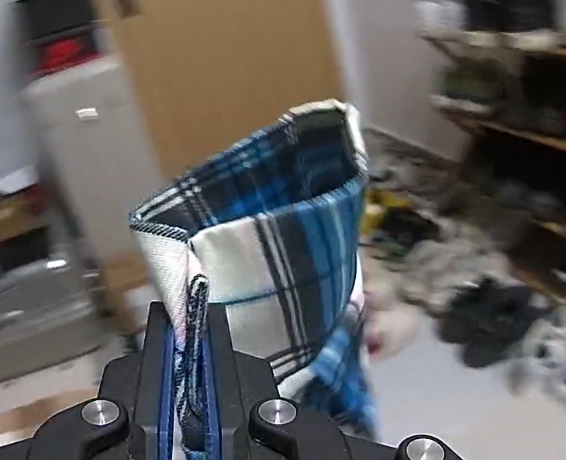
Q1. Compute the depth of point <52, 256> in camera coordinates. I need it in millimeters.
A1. 1095

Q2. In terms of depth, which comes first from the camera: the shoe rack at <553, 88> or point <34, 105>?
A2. shoe rack at <553, 88>

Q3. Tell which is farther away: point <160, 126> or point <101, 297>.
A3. point <160, 126>

